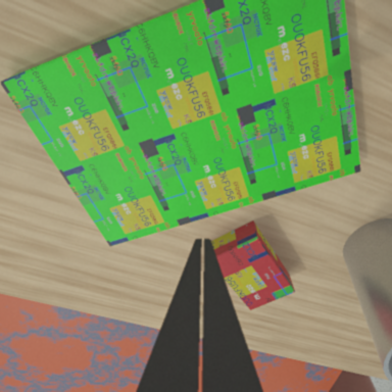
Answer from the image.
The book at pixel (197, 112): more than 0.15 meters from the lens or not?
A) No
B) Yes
B

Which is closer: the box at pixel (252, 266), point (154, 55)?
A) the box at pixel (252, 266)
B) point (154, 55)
B

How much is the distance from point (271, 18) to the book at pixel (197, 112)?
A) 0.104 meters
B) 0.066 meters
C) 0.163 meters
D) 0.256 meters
B

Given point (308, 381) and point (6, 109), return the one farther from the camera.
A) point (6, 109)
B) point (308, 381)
B

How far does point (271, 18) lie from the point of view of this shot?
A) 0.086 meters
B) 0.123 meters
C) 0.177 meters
C

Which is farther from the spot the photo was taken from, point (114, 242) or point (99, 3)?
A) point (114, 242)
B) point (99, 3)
A

